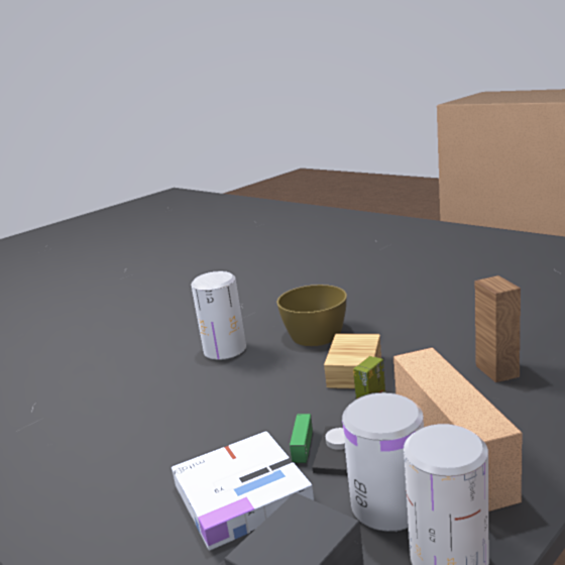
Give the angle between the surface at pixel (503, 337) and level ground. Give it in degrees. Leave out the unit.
90

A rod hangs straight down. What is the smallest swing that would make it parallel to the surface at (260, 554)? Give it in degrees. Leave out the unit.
90

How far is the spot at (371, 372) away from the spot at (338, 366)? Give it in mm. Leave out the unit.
70

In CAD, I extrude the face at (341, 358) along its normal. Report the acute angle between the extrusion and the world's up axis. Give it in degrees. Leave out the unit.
0

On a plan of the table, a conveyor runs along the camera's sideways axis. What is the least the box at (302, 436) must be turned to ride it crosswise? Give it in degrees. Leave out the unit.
12

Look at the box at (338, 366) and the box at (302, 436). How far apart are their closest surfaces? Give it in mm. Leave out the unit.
96

